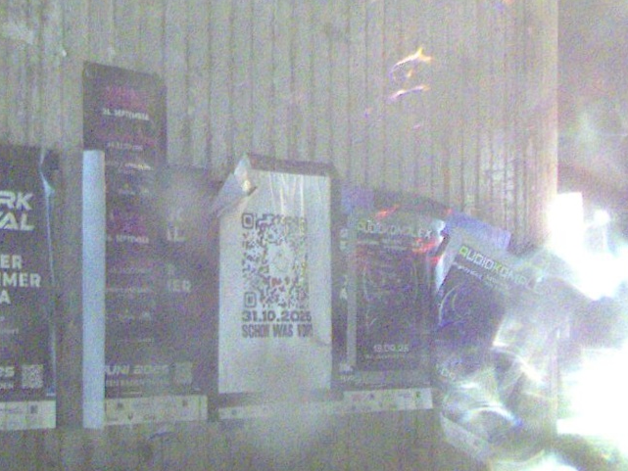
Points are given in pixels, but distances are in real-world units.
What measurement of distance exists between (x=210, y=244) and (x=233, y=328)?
31 centimetres

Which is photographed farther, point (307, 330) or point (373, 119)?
point (373, 119)

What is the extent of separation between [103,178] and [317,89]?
108 cm

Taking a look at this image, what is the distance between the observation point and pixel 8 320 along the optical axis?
9.13 ft

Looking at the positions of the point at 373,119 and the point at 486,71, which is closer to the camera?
the point at 373,119

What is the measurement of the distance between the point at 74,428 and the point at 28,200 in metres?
0.70

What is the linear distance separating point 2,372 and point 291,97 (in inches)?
60.8

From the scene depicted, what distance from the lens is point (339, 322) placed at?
12.5 ft

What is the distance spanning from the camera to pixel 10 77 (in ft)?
9.35

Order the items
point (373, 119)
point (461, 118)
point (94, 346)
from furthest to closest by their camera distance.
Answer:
point (461, 118) → point (373, 119) → point (94, 346)

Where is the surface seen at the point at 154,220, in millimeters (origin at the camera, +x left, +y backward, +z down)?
(531, -3220, -50)

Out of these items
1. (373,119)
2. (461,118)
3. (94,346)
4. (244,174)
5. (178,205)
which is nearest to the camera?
(94,346)

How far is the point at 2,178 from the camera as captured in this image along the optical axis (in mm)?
2793

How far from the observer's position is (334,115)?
386 cm

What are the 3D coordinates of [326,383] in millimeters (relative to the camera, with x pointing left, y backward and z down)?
(-38, -3752, 540)

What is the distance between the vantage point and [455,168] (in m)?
4.37

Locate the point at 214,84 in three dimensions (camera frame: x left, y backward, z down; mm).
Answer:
(359, -3449, -508)

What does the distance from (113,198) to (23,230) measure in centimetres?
34

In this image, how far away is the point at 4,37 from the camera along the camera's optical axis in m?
2.84

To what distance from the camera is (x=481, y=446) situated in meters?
4.14

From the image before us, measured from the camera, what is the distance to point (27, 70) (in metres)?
2.90

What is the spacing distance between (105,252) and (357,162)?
1244 mm

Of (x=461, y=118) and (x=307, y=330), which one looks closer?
(x=307, y=330)
